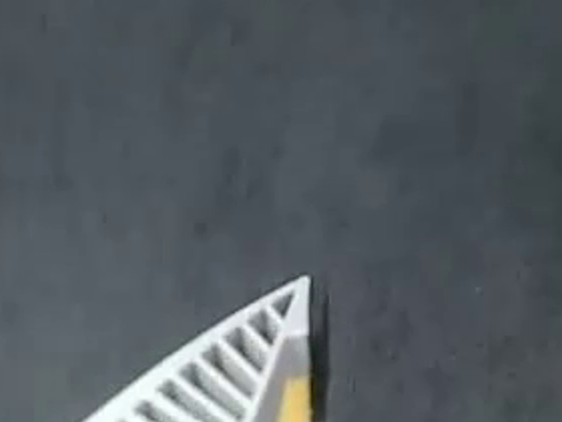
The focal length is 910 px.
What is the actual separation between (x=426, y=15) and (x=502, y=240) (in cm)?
5.2

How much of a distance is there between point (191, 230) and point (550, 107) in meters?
0.09

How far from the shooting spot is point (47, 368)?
0.736 ft

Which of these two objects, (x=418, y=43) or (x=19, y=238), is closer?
(x=418, y=43)

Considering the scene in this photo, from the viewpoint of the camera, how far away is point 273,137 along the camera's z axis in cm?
20.7

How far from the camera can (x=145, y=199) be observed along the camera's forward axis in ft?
0.71

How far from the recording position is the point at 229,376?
0.366 ft

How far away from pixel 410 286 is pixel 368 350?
17 millimetres

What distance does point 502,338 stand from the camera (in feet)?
0.65

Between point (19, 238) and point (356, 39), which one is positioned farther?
point (19, 238)

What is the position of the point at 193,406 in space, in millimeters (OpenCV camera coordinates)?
(-10, 22, 104)

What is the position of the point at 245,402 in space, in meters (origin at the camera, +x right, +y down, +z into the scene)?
(-0.004, 0.021, 0.104)

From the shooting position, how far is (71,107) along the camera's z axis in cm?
21.8

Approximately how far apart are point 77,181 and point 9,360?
0.05 meters

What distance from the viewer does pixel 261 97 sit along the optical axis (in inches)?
8.16

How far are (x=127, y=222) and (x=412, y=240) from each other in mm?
67

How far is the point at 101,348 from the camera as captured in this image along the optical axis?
0.724ft

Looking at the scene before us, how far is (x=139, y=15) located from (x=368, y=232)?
7.3cm

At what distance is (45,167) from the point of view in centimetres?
22.1

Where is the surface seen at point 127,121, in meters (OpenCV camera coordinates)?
(-0.035, -0.021, 0.215)
